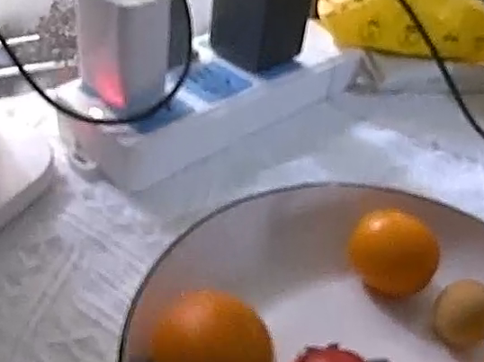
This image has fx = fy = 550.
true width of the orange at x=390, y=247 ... 3.7 cm
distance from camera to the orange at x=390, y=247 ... 20.7 cm
